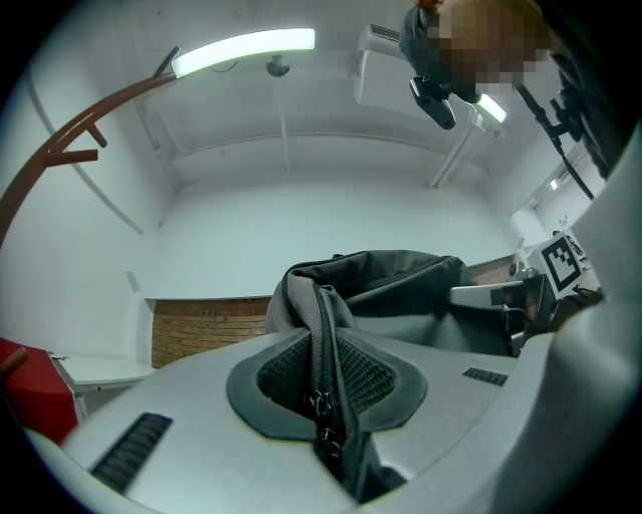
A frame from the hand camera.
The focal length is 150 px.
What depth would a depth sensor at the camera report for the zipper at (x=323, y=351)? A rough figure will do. Roughly 0.1 m
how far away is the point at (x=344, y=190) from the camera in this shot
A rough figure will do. Roughly 1.8 m
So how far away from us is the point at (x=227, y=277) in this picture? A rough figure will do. Roughly 1.2 m
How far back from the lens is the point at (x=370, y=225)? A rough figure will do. Roughly 1.6 m
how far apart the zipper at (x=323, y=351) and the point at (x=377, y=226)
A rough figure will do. Roughly 1.6 m
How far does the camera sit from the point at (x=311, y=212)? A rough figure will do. Roughly 1.6 m
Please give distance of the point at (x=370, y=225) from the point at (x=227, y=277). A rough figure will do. Roughly 1.5 m
